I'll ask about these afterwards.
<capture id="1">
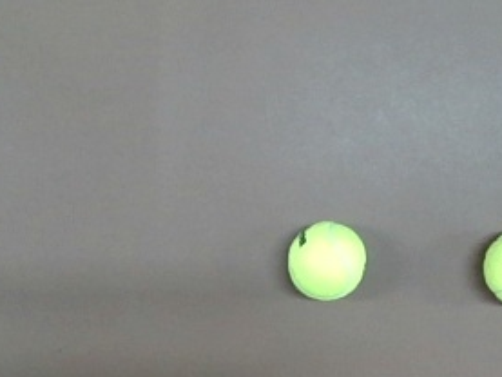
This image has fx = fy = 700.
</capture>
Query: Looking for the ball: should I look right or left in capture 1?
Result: right
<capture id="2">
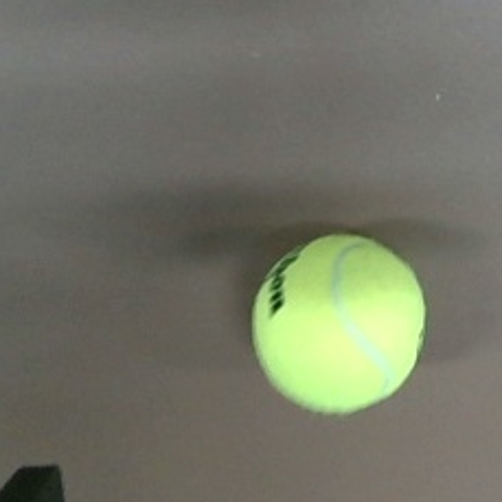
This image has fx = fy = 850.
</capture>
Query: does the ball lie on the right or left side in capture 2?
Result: right
